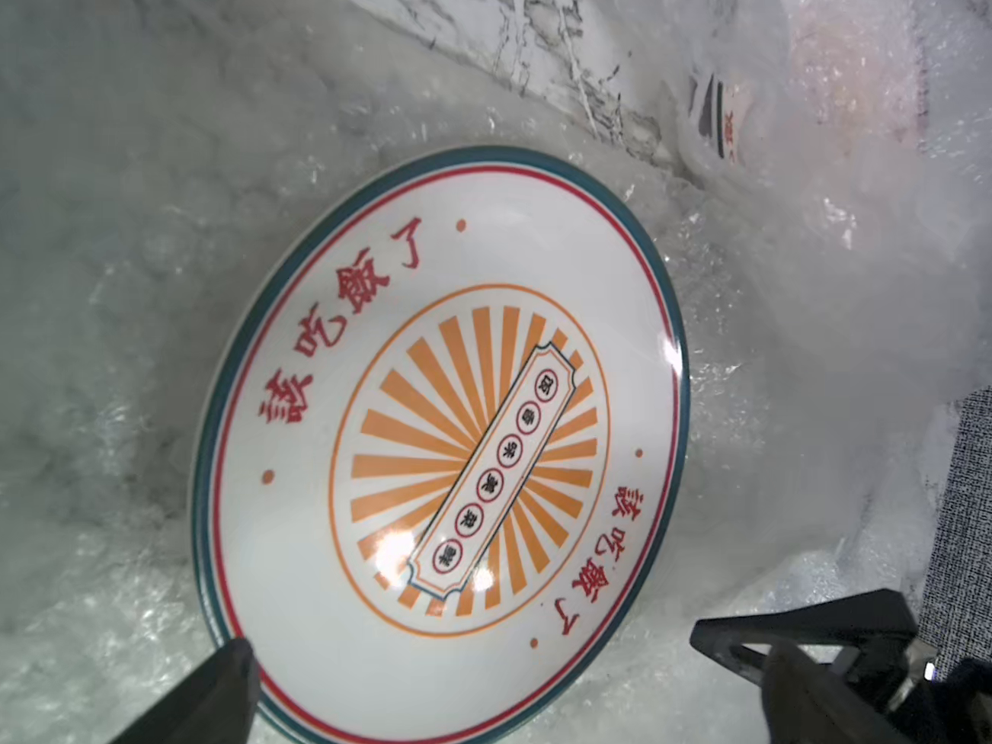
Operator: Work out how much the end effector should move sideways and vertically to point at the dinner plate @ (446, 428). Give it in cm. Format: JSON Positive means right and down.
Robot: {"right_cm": -1.6, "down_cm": -0.1}
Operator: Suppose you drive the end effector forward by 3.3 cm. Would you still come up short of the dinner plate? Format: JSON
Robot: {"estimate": true}
